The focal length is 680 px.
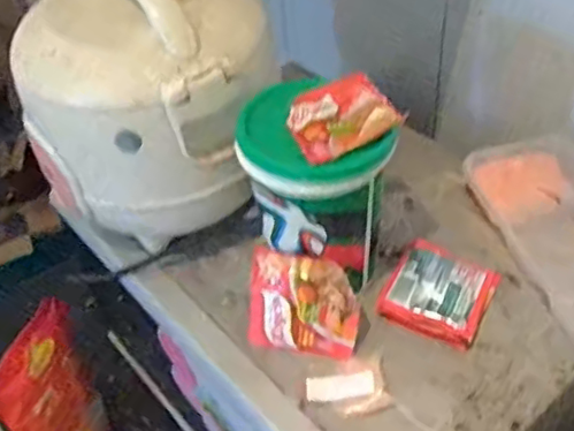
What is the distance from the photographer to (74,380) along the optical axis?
729 millimetres

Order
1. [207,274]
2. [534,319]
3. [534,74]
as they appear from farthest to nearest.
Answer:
1. [534,74]
2. [207,274]
3. [534,319]

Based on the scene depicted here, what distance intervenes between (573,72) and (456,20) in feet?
0.514

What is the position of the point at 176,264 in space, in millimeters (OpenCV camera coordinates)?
(-98, 43, 605)

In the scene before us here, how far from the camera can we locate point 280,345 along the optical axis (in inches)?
20.84

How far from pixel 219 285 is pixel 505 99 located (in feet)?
1.163

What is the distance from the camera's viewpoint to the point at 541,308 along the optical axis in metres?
0.541

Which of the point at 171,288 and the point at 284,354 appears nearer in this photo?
the point at 284,354

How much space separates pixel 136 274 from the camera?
23.84 inches

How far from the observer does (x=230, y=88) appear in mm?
502

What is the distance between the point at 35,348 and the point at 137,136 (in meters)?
0.291

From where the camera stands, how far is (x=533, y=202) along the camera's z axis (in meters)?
0.602

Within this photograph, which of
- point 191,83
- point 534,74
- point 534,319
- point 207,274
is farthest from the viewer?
point 534,74

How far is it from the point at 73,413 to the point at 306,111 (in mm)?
446

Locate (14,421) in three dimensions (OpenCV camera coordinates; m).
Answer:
(-0.266, 0.200, 0.671)

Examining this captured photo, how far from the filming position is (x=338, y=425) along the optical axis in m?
0.480

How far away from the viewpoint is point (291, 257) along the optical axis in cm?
51.1

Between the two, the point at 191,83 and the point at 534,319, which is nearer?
the point at 191,83

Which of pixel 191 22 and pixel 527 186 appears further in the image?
pixel 527 186

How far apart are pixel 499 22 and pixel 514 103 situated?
8.2 cm

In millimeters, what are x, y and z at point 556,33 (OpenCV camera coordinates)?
(242, -163, 609)

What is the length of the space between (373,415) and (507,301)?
151 mm

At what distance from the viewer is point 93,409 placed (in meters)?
0.759
